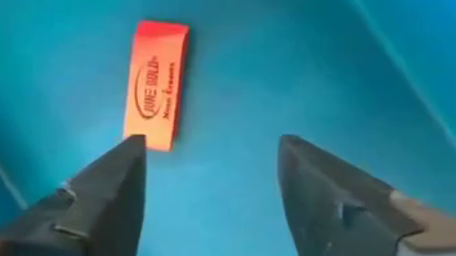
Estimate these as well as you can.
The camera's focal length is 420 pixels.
Question: The red eraser at (157,85) width? Round it. Reply in plain English.
Answer: The red eraser at (157,85): about 0.02 m.

Question: Please tell me how long the red eraser at (157,85) is. Round it. Reply in plain English.
Answer: close to 0.05 m

Question: distance camera the red eraser at (157,85)
Round it. Reply in plain English.
Answer: 0.16 m or so.

